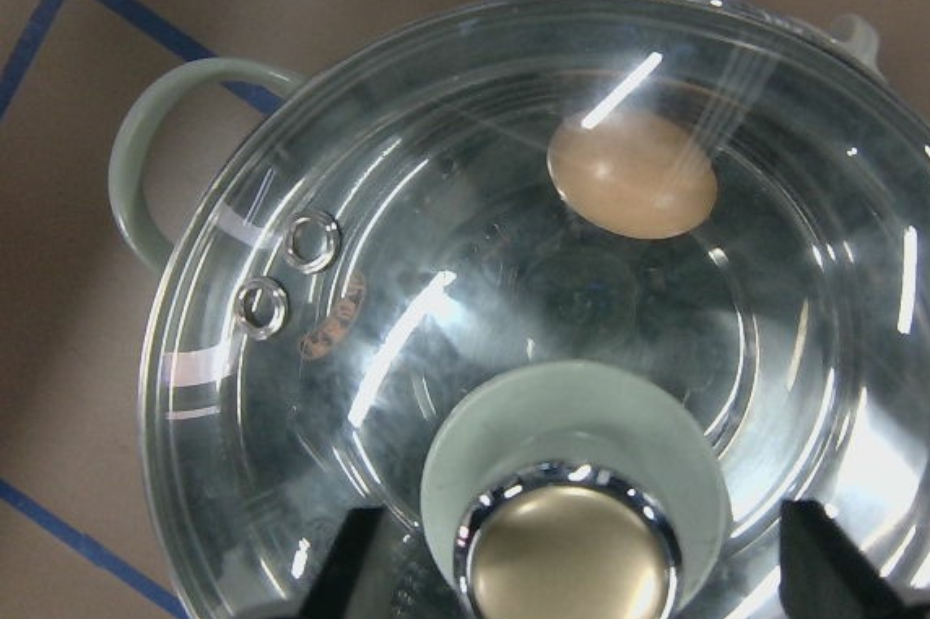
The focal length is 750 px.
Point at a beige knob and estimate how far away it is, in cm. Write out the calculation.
Location: (569, 567)
Opposite edges: (470, 563), (665, 563)
Span in the image = 665 - 470 = 195 px
True span ≈ 3.6 cm
Distance from the camera = focal length × true span / span in the image = 750 × 3.6 / 195 = 13.8 cm
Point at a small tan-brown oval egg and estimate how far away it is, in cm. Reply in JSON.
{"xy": [630, 171], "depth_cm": 21.5}
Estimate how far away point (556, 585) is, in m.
0.138
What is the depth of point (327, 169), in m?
0.199
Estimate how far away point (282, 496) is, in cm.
21.5
